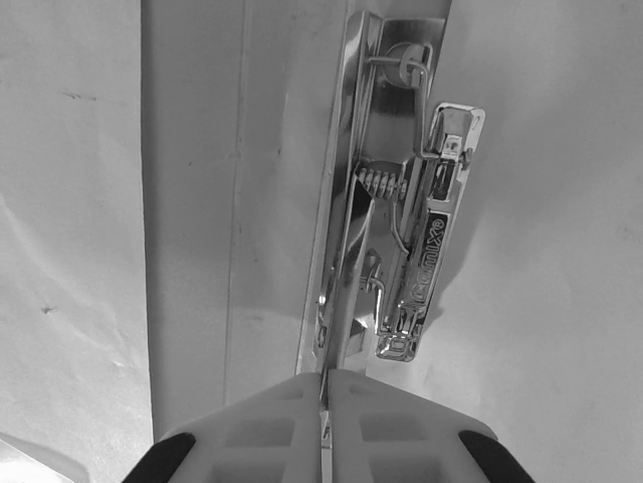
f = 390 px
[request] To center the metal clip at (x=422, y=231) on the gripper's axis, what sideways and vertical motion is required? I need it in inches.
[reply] right by 0.8 / up by 1.4
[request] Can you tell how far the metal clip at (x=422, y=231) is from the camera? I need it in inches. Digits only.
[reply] 3.5
